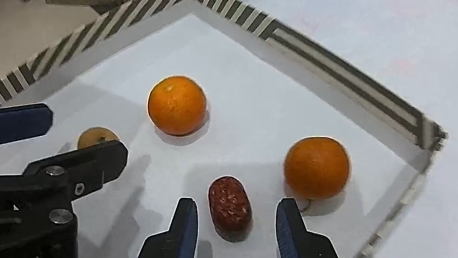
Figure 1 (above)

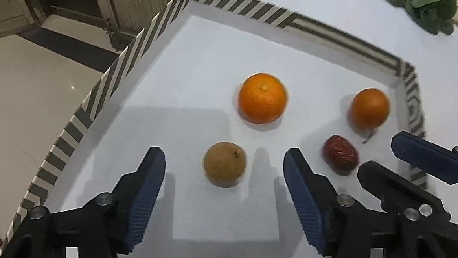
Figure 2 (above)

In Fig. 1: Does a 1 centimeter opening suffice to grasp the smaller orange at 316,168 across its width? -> no
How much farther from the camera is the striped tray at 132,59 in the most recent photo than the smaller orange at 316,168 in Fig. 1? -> 2.6 centimeters
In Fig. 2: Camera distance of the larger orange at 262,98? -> 15.2 centimeters
